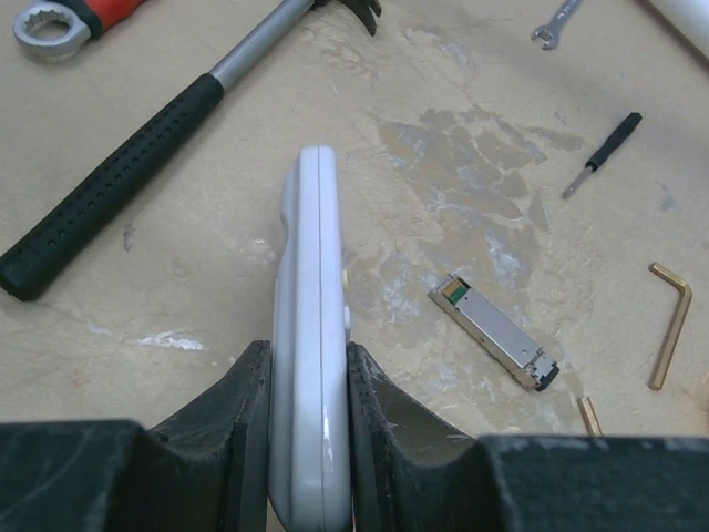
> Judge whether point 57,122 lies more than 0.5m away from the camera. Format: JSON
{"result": false}
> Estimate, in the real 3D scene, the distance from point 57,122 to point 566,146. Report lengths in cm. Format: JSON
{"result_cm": 25.8}
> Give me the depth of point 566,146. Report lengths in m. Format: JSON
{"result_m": 0.269}
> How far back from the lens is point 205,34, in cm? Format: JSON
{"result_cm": 25.2}
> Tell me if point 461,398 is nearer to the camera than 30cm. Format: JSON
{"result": true}
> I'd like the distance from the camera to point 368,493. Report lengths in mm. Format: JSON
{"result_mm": 87}
